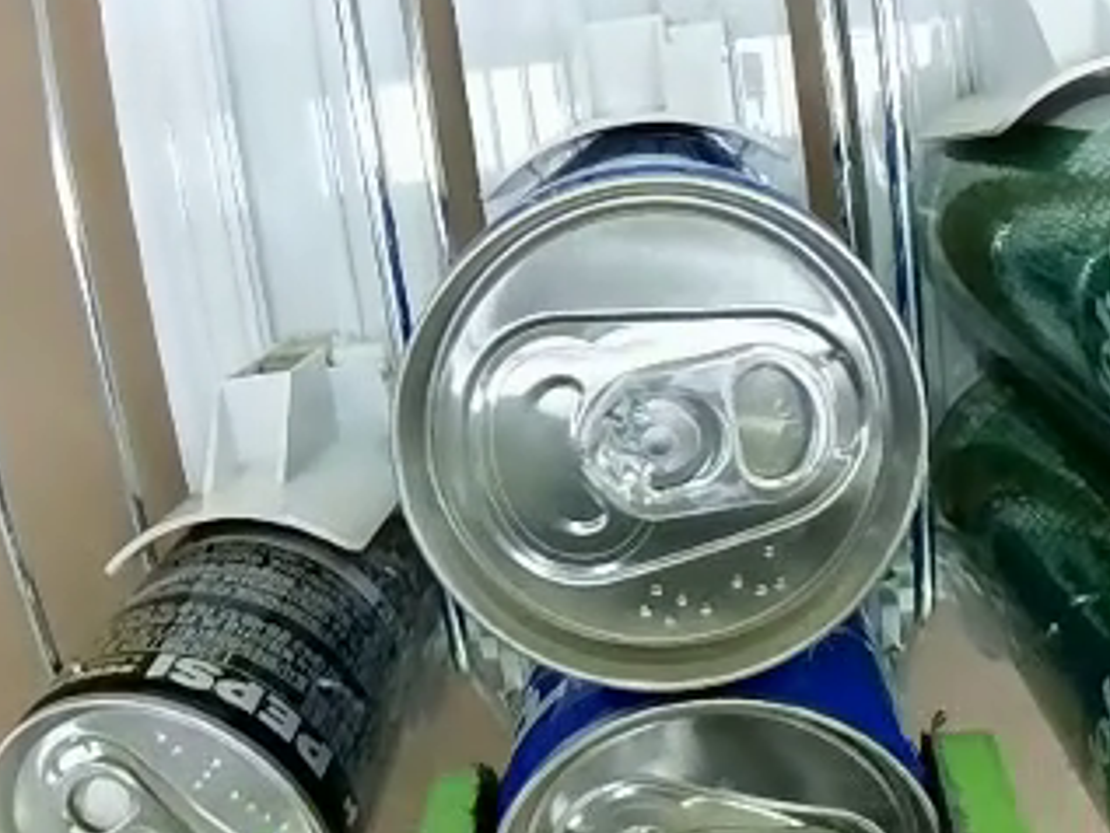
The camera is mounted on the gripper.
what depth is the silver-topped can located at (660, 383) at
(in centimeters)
11.7 centimeters.
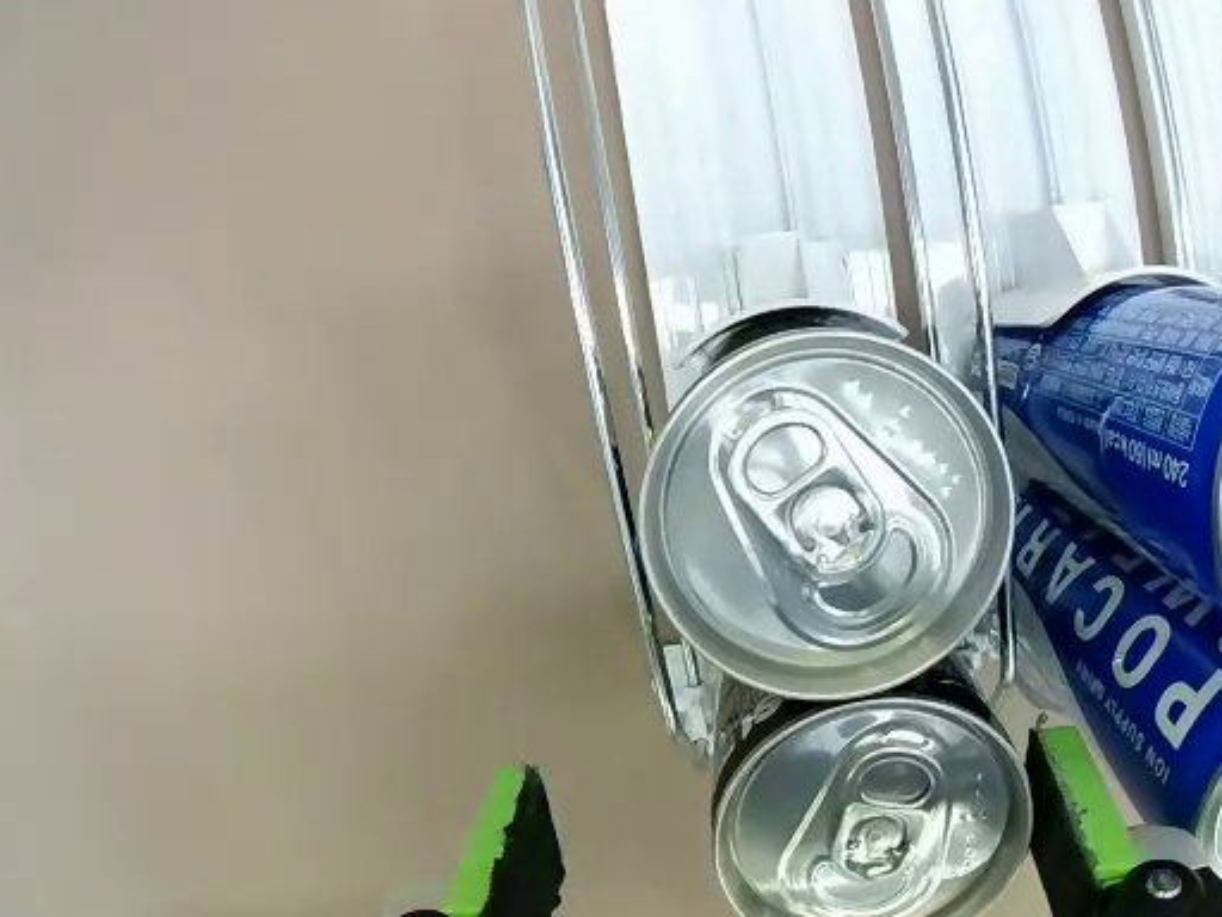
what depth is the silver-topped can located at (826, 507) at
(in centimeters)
11.4 centimeters.
